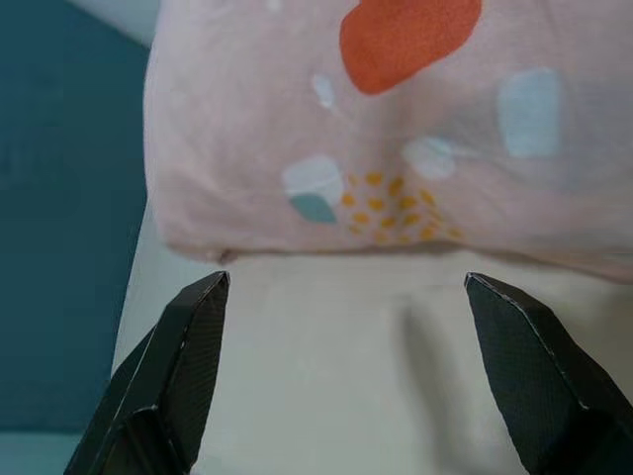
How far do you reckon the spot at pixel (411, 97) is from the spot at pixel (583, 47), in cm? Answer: About 4.3 cm
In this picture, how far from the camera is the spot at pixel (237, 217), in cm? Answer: About 26.7 cm
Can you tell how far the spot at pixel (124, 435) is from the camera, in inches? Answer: About 2.4 in
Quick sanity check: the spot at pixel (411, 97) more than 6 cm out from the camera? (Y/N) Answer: Y
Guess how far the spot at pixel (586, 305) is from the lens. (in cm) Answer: About 14.3 cm
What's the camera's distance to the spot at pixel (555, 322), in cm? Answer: About 8.1 cm
